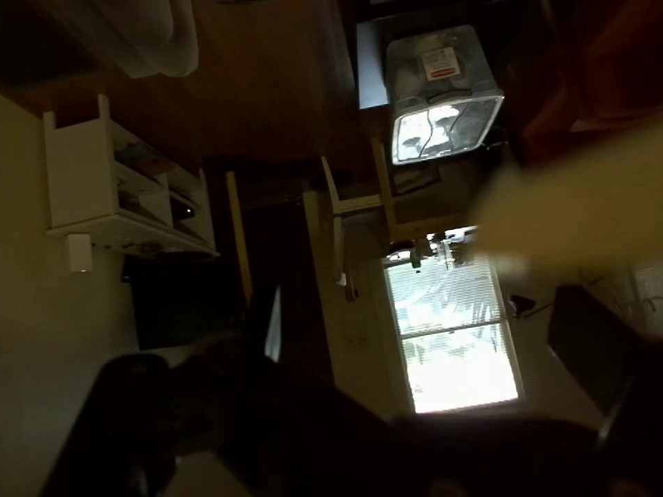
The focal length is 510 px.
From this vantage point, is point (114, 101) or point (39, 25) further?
point (114, 101)

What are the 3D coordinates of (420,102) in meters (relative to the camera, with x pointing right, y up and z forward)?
(0.256, 0.420, 1.465)

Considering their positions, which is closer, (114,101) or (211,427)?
(211,427)

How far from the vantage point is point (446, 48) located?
1.476 meters

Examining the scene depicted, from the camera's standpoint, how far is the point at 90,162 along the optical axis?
2.243 metres

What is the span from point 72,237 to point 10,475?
972 millimetres

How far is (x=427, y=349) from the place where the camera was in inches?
144.71

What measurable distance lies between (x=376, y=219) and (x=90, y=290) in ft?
6.263

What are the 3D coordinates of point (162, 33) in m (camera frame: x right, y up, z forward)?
(-0.321, 0.408, 0.954)

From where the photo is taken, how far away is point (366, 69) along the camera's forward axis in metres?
1.668

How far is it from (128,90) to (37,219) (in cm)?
69.5

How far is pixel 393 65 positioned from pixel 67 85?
143.5 cm

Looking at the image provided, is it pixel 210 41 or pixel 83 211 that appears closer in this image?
pixel 210 41

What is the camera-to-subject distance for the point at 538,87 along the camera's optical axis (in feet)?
7.564

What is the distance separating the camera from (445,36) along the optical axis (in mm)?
1483

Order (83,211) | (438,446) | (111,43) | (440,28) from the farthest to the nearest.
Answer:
(83,211), (440,28), (111,43), (438,446)

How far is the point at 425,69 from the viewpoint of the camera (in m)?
1.484

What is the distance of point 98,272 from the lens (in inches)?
99.02

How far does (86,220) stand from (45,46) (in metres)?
0.702

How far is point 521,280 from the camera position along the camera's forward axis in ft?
11.954

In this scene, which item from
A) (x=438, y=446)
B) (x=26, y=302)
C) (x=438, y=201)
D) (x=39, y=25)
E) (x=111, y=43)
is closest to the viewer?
(x=438, y=446)

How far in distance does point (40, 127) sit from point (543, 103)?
7.490ft

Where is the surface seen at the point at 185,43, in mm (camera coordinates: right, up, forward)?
(-298, 417, 1026)
